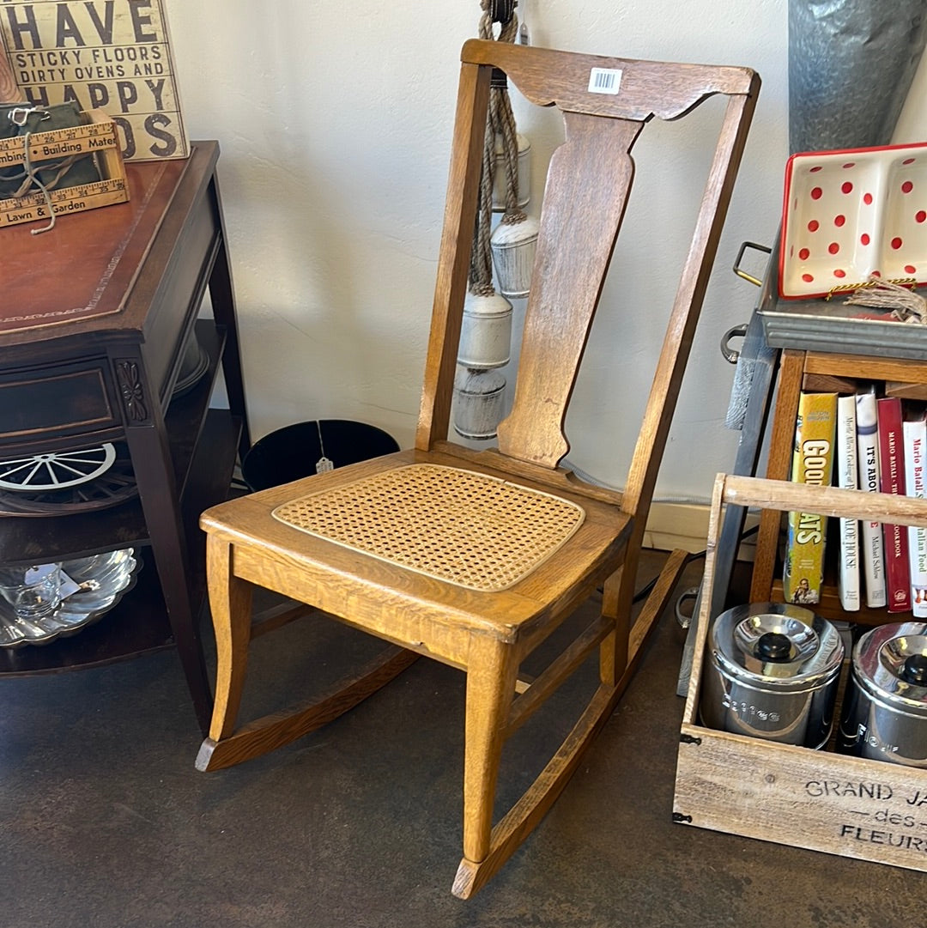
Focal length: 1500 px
* **nearest pick (the chair front leg at (485, 736), the white metal bucket at (514, 255)):** The chair front leg
* **camera proximity the chair back post at (688, 299) vs pixel (673, 505):** The chair back post at (688, 299)
* **viewer distance to pixel (505, 181):** 6 feet
* **distance from camera to the red book spine at (897, 488):** 6 feet
* **pixel (546, 791) distance from lens:** 6 feet
* **depth reading for pixel (155, 749):** 6 feet
* **the white metal bucket at (514, 255)–the chair front leg at (485, 736) distance:** 2 feet
